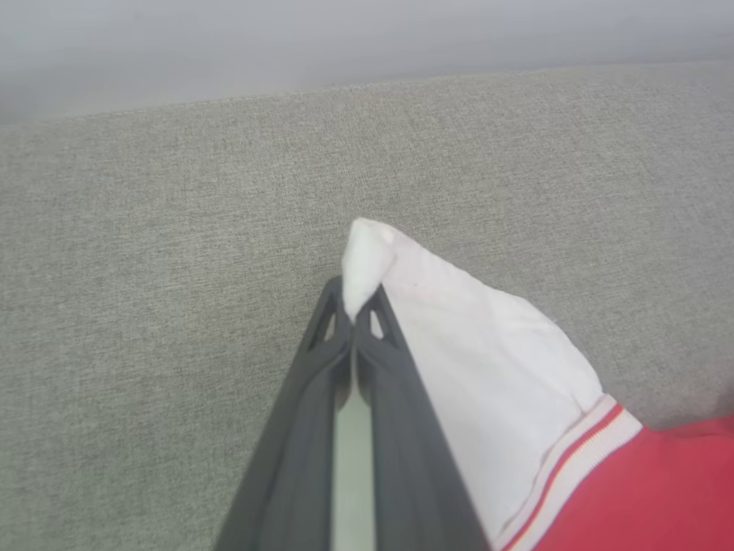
**Find the real distance, not the image one, between point (103, 371) and point (631, 404).
(A) 0.232 meters
(B) 0.140 meters**
A

**Find the real distance, not the image one, between point (672, 389) and point (667, 169).
(A) 0.135 meters
(B) 0.064 meters**
A

**Find the real distance, not the image one, between point (464, 390) and point (282, 210).
(A) 0.179 meters
(B) 0.120 meters**
B

**point (464, 390) or point (631, 404) nearer to camera
(A) point (464, 390)
(B) point (631, 404)**
A

**Find the depth of point (667, 169).
(A) 0.234 meters
(B) 0.471 meters
(C) 1.905 meters
(D) 0.947 meters**
A

**Is point (282, 210) more than 0.08 meters from where the picture was taken?
(A) Yes
(B) No**
A

**From this vantage point, how far off is point (672, 389)?
(A) 0.186 meters
(B) 0.355 meters**
A

**Camera-to-point (103, 371) range?
(A) 0.164 meters
(B) 0.357 meters**
A

